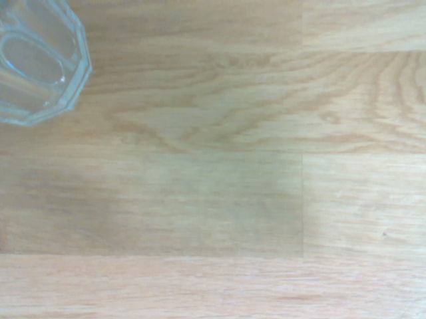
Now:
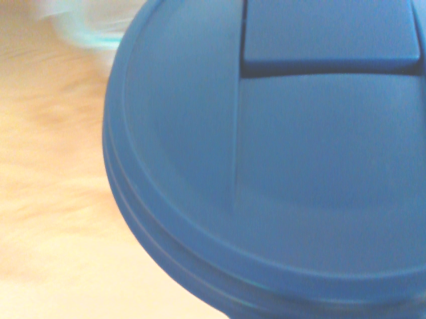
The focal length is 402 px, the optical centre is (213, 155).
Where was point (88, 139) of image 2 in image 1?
out of view
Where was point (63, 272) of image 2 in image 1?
[362, 205]
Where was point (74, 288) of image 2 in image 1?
[390, 232]
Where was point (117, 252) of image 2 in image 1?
out of view
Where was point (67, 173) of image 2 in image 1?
[323, 21]
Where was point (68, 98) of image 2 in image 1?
out of view
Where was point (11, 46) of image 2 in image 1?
out of view
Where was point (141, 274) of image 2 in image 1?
out of view
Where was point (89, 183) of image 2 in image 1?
[371, 33]
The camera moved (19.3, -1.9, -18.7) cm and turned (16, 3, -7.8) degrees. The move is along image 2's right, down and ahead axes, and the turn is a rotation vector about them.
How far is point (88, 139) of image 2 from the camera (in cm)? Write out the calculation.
Match in image 1: out of view, so can't triangulate
Depth ≈ 41.4 cm
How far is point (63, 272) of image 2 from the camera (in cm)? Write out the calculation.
Match in image 1: (362, 205)
Lens distortion: small
With the camera's turn undone = (362, 205) rotated by (-16, -3, 7.8) degrees = (333, 344)
Shift in x = 333 − 63 = 270 px
Pixels from centre = 333 − 213 = 120 px
Depth = (focal length × move right − pixels from centre × move ahead) / shift = (402 × 19.3 − 120 × (-18.7)) / 270 = (7758.6 − (-2244)) / 270 = 10002.6 / 270 = 37.0 cm
